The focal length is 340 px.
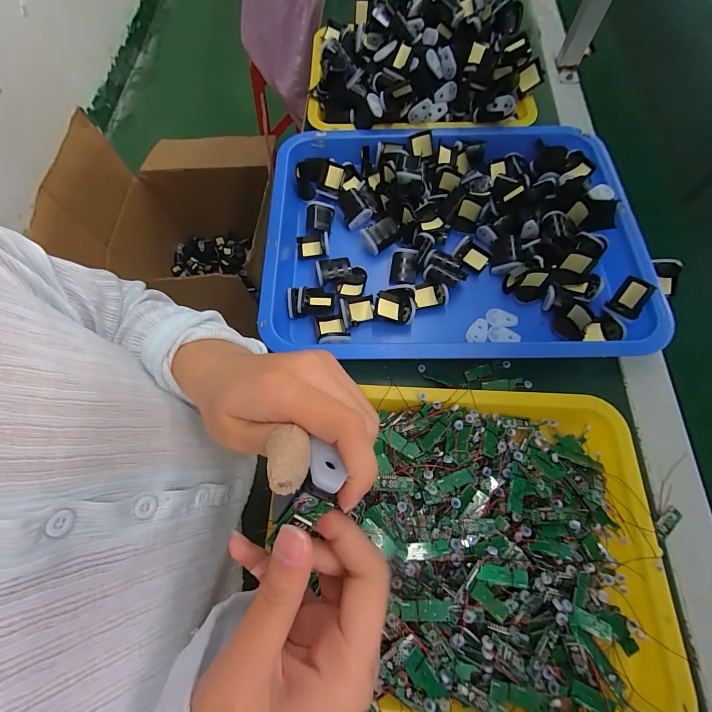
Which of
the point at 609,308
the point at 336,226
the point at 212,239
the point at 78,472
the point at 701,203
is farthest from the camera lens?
the point at 212,239

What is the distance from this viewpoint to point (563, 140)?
0.460 m

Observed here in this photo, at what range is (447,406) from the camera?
1.103 ft

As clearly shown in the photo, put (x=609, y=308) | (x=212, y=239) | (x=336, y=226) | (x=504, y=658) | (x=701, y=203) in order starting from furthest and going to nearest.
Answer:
(x=212, y=239) → (x=701, y=203) → (x=336, y=226) → (x=609, y=308) → (x=504, y=658)

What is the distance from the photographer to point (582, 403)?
1.102 ft

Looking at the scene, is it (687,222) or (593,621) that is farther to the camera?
(687,222)

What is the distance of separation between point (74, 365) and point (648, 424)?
1.613ft

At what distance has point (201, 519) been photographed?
0.222 meters

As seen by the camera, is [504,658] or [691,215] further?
[691,215]

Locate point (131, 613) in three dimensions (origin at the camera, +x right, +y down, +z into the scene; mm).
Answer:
(-114, 130, 169)

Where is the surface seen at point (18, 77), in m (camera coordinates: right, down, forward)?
(-1.288, -1.062, 1.290)

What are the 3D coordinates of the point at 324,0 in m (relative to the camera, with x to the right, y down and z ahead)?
(-0.077, -0.849, 0.819)

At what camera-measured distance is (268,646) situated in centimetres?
12.3

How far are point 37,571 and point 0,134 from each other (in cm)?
179.5

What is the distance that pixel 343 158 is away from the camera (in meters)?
0.483

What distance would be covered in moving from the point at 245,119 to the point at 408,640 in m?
2.113

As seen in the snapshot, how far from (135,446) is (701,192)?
1.218 m

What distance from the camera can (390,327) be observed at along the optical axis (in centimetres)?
40.5

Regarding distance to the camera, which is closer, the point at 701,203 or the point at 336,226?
the point at 336,226

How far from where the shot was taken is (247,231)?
3.959 ft

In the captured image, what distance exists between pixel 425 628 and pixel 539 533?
122 mm

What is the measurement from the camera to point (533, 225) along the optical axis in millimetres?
420

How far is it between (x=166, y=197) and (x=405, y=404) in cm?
111.9
